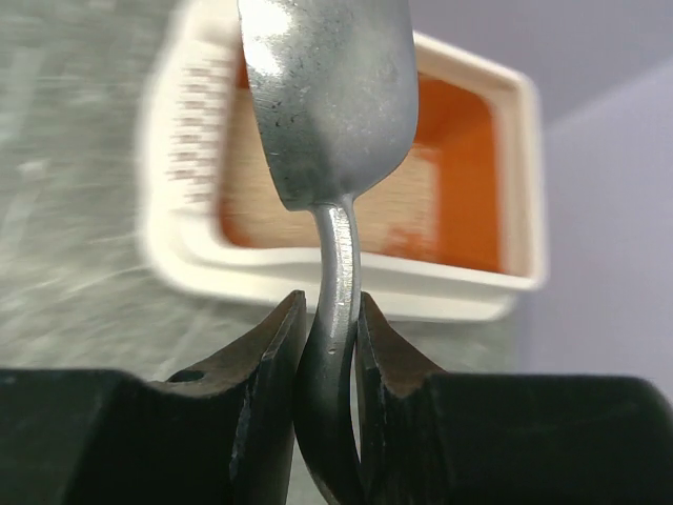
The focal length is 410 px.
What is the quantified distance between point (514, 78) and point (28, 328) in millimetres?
538

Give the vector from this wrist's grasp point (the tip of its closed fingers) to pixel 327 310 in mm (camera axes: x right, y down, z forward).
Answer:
(1, -1, -32)

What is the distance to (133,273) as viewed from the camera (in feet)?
1.335

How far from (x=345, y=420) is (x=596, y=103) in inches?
26.09

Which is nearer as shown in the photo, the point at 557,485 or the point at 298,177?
the point at 557,485

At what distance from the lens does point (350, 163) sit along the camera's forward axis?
0.369 feet

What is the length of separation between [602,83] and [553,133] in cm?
10.0

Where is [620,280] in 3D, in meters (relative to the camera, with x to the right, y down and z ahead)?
(0.337, 0.037, 0.498)

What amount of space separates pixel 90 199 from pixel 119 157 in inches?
2.06

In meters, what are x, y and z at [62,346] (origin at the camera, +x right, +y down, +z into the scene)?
(-0.256, 0.088, 0.372)

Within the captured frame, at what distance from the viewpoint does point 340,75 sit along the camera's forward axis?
0.340 feet

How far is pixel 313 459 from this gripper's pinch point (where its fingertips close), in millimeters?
55

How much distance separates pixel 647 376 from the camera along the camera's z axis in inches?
17.62

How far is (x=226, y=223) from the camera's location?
0.436 meters

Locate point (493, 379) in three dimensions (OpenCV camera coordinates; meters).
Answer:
(0.012, 0.011, 0.034)

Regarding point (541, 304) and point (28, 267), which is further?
point (541, 304)

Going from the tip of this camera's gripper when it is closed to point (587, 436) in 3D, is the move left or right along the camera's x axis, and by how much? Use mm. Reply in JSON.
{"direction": "right", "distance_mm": 24}

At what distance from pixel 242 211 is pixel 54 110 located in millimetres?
207

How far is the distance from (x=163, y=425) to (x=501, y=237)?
45.6 centimetres

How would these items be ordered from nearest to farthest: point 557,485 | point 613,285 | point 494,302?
point 557,485, point 494,302, point 613,285

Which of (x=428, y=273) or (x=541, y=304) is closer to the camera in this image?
(x=428, y=273)

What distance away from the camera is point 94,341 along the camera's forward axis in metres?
0.382

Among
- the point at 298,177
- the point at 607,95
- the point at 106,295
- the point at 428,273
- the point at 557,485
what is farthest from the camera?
the point at 607,95

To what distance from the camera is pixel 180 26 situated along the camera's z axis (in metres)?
0.357

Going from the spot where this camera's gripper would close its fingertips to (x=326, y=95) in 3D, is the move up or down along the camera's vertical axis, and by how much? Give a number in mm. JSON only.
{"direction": "up", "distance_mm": 57}

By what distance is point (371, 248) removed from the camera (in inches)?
19.98

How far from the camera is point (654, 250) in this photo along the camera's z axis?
1.550 ft
